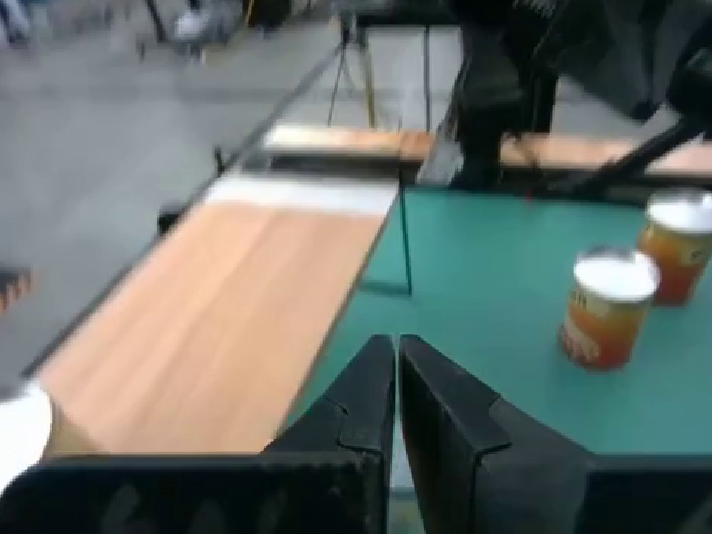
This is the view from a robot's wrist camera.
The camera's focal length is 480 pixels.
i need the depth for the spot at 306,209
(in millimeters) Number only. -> 449
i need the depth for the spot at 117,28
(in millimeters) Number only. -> 4826
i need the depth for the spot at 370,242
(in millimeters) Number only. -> 401
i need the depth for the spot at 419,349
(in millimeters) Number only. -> 95
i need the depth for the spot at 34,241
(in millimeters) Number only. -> 2256
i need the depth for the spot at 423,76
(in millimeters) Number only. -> 2910
